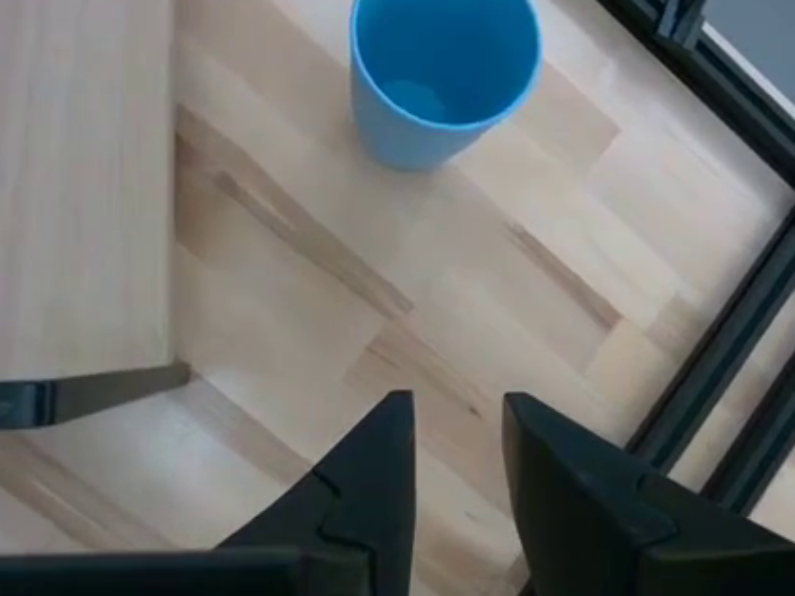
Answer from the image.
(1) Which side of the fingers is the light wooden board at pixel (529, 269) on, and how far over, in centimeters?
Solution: 5.3 cm right
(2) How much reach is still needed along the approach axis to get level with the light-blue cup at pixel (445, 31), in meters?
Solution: 0.233 m
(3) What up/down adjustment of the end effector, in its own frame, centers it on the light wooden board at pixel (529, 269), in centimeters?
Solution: 4.5 cm down
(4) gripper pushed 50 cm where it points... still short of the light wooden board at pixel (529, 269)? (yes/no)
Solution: No
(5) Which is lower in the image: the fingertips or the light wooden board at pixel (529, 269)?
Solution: The fingertips
